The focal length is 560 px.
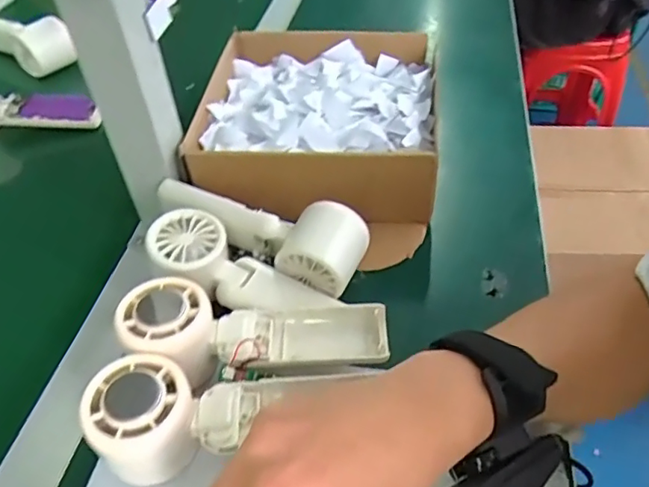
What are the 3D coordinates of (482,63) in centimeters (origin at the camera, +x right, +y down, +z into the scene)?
(20.0, -22.8, 69.6)

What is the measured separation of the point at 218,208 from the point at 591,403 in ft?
0.945

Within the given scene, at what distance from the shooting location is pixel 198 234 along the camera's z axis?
1.293 ft

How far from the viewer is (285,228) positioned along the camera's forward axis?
413mm

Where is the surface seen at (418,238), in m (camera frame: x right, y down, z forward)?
(0.078, -0.004, 0.456)

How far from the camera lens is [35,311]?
71.6cm

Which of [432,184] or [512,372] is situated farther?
[432,184]

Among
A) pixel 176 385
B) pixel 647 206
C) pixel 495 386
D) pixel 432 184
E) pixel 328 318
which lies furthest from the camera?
pixel 647 206

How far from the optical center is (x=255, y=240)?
41.8 cm

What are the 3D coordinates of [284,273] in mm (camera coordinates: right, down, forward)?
(-29, 22, 405)

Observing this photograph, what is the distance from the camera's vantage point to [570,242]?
1.007 m

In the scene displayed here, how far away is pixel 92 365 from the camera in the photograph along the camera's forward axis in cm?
38.5

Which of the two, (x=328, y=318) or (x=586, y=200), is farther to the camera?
(x=586, y=200)

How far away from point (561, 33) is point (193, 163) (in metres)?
1.113

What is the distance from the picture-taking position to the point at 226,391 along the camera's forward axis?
326 mm

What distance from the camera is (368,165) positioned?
16.47 inches

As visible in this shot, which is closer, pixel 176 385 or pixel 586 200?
pixel 176 385

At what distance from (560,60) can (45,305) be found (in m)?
1.223

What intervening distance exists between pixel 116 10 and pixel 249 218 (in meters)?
0.160

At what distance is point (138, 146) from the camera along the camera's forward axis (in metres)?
0.427

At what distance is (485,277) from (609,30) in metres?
1.122

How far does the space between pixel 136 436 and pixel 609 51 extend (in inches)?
55.48

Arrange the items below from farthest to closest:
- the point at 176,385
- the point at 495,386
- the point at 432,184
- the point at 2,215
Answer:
the point at 2,215 > the point at 432,184 > the point at 176,385 > the point at 495,386
